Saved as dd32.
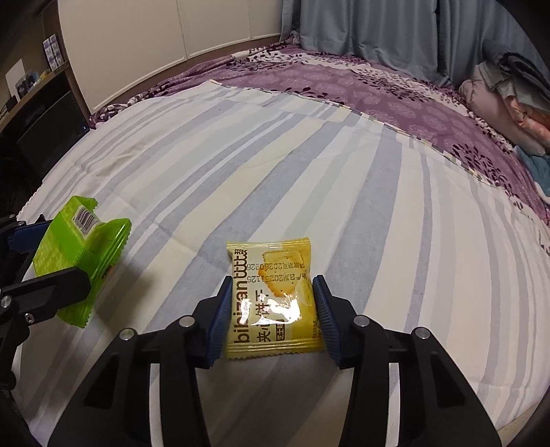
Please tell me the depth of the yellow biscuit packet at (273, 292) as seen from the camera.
11cm, roughly.
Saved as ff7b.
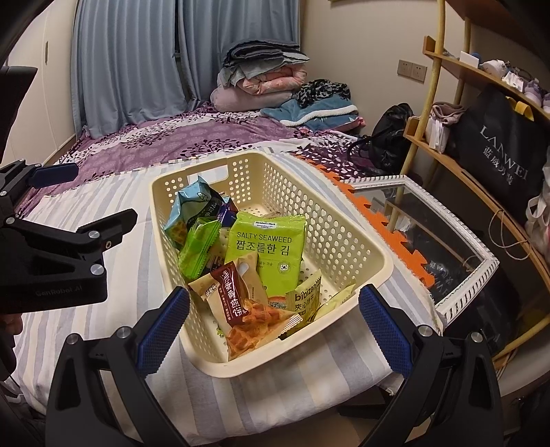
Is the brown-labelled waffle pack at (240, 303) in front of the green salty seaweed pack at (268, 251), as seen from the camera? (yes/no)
yes
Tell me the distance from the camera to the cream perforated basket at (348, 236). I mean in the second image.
About 22cm from the camera.
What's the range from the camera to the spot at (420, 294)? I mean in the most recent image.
That's 24cm.
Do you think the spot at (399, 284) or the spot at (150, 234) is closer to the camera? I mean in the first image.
The spot at (399, 284) sits closer.
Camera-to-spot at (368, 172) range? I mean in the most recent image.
73cm or so.
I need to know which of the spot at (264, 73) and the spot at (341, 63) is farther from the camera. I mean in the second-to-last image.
The spot at (341, 63) is the more distant one.
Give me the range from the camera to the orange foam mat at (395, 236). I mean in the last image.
Estimated at 35cm.
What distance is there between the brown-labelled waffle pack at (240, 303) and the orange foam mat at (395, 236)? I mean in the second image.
It comes to 31cm.
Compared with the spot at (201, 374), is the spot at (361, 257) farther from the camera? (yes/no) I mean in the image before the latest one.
yes
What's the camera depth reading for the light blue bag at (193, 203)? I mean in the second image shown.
Looks like 24cm.
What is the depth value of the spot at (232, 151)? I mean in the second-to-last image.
About 22cm from the camera.
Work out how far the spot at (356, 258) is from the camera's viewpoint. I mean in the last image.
22cm from the camera.
